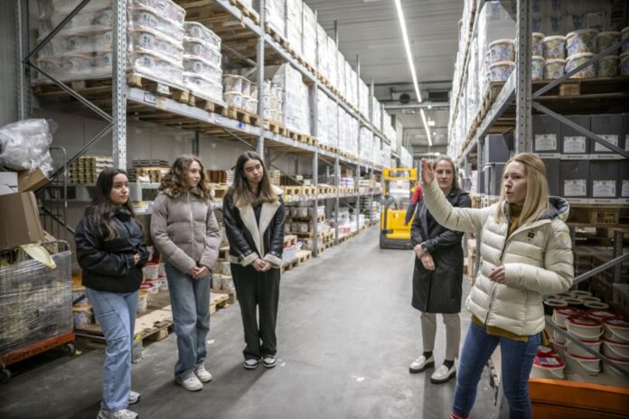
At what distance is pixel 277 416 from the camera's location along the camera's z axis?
3.04 m

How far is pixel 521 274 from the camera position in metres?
2.18

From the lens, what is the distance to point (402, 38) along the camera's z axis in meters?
14.2

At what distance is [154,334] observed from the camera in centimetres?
443

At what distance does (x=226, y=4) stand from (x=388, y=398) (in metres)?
4.95

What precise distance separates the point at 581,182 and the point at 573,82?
0.75 meters

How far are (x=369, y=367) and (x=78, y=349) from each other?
285 cm

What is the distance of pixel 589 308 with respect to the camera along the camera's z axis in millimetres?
3727

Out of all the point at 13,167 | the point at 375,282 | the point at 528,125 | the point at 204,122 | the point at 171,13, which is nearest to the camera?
the point at 528,125

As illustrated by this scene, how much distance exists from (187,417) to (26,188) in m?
2.43

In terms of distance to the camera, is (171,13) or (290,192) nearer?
(171,13)

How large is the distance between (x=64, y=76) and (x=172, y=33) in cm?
116

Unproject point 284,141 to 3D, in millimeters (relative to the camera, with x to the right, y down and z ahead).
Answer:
(-544, -1227, 7602)

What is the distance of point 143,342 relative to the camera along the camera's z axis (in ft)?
14.4

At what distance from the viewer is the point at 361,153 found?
14547mm

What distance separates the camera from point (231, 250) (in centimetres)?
374

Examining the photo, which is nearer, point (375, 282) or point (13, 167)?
point (13, 167)

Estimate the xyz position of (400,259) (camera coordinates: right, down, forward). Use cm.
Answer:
(196, 114, 962)

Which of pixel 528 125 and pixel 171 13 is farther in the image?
pixel 171 13

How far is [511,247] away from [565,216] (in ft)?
1.04

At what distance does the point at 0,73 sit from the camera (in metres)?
4.37

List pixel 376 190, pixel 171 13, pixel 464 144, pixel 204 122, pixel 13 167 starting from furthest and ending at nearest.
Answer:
pixel 376 190 > pixel 464 144 > pixel 204 122 > pixel 171 13 > pixel 13 167

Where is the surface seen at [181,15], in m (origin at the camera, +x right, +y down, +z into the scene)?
(-1.45, -2.11, 4.61)
